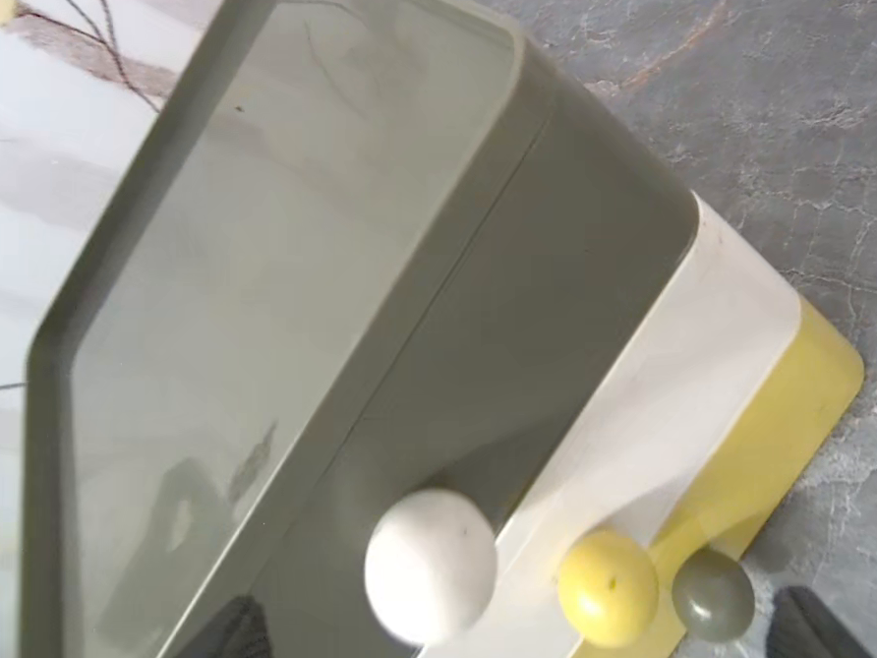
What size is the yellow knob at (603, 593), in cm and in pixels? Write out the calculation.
Actual span: about 2.7 cm
Edges: (573, 624), (646, 551)
Span in pixels = sqrt((646 - 573)^2 + (624 - 551)^2) = 103 px
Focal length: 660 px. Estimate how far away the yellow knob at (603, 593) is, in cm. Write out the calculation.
Distance = focal length * actual span / span in pixels = 660 * 2.7 / 103 = 17.3 cm
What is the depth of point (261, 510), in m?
0.13
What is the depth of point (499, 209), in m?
0.13
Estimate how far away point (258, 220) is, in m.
0.20
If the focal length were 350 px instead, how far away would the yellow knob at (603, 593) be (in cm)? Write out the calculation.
Distance = focal length * actual span / span in pixels = 350 * 2.7 / 103 = 9.2 cm
